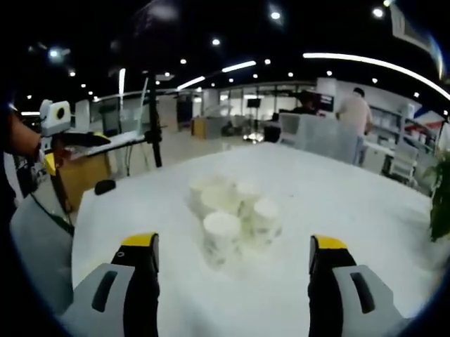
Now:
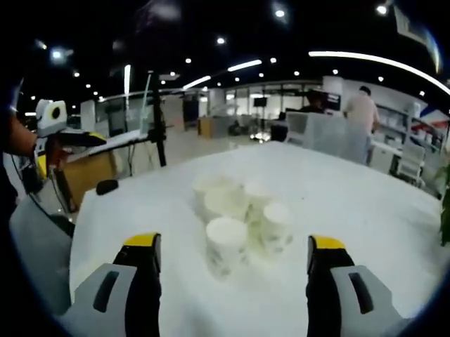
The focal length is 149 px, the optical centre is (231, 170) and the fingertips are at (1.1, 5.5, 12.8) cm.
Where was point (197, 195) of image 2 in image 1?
[193, 193]
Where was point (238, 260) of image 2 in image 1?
[232, 249]
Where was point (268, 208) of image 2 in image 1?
[258, 204]
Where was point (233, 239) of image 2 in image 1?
[227, 231]
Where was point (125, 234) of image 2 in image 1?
[123, 234]
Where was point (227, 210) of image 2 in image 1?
[221, 206]
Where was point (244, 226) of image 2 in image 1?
[237, 220]
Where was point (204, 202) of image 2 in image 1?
[201, 199]
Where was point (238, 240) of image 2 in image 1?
[232, 233]
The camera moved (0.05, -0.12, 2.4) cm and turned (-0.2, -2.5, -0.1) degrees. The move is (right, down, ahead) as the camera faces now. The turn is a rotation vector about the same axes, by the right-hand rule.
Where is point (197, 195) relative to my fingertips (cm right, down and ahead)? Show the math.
Same point in image 1: (193, 193)
Lens distortion: small
With the camera's turn undone = (193, 193) rotated by (0.2, 2.5, 0.1) degrees = (200, 192)
Parallax in x = 200 − 197 = 3 px, too small to triangulate
Depth ≈ 27.0 cm
Right of the camera ≈ -6.5 cm
Down from the camera ≈ 4.7 cm
Offset = (right, down, depth) − fingertips = (-6.5, 4.7, 27.0) − (1.1, 5.5, 12.8) = (-7.6, -0.8, 14.2) cm
Between the fingers? no
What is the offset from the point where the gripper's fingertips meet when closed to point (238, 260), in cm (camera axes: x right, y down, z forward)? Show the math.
Same point in image 1: (232, 249)
Lens distortion: too large to triangulate
Depth ≈ 16.6 cm
Right of the camera ≈ 0.9 cm
Down from the camera ≈ 11.5 cm
Offset = (right, down, depth) − fingertips = (0.9, 11.5, 16.6) − (1.1, 5.5, 12.8) = (-0.2, 6.0, 3.8) cm
Between the fingers? no
